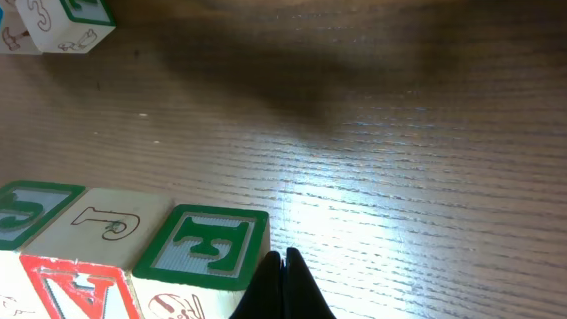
Which is the far one, the surface at (119, 5) or the surface at (310, 19)?
(A) the surface at (119, 5)
(B) the surface at (310, 19)
-> (A)
I want to know how far the surface at (213, 242) is from the camera.
(A) 15.1 centimetres
(B) 9.4 centimetres
-> (B)
What's the camera's distance to the surface at (200, 118)?
(A) 17.5 centimetres
(B) 4.0 centimetres
(C) 8.3 centimetres
-> (A)
